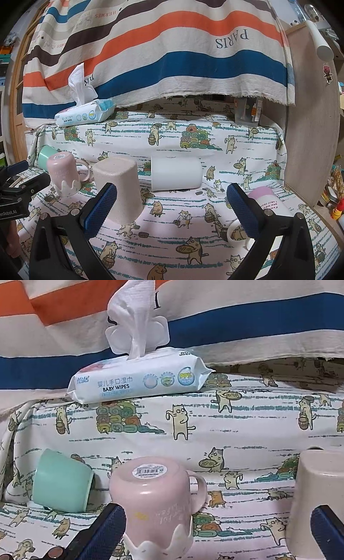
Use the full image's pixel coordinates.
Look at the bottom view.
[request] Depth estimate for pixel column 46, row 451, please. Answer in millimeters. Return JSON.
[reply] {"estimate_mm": 314}
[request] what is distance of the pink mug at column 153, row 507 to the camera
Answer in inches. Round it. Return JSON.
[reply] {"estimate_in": 7}
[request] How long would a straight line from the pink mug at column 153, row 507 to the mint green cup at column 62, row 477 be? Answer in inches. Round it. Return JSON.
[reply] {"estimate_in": 7}
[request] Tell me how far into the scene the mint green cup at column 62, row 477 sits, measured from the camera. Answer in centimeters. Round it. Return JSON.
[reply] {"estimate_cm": 29}
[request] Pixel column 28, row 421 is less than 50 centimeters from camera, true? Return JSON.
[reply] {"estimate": true}
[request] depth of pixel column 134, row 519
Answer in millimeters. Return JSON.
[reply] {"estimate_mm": 186}
